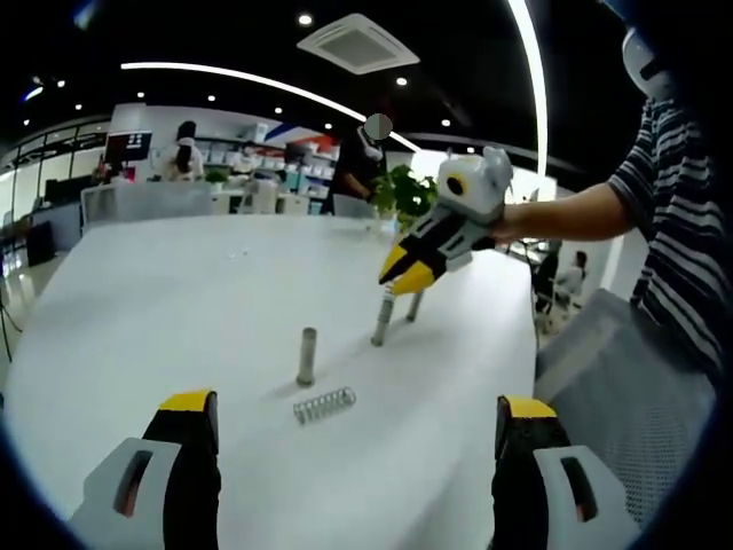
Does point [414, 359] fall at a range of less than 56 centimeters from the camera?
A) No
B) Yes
B
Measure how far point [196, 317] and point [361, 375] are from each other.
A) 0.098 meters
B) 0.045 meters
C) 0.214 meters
C
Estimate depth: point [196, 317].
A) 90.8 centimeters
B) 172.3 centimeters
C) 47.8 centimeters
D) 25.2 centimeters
D
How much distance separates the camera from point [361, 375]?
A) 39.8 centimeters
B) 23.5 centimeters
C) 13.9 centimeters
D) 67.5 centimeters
B
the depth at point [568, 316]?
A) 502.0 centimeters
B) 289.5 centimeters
B
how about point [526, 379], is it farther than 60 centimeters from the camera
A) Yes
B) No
B
